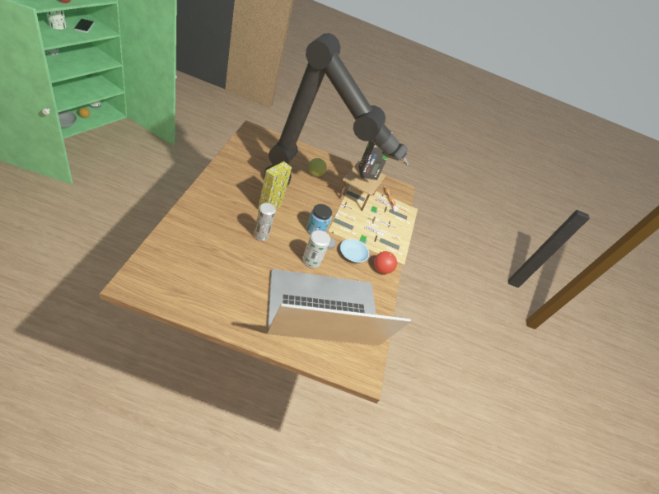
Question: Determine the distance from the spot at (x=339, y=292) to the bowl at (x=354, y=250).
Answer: 0.7 ft

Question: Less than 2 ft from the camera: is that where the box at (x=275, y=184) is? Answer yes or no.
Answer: No

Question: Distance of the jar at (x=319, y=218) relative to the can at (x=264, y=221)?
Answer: 0.6 ft

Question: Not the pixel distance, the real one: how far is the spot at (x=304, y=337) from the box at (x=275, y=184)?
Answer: 1.7 ft

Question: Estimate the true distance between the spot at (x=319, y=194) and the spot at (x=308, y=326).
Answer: 2.2 ft

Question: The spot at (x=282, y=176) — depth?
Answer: 4.6 ft

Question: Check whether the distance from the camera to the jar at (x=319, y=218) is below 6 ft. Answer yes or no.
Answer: Yes

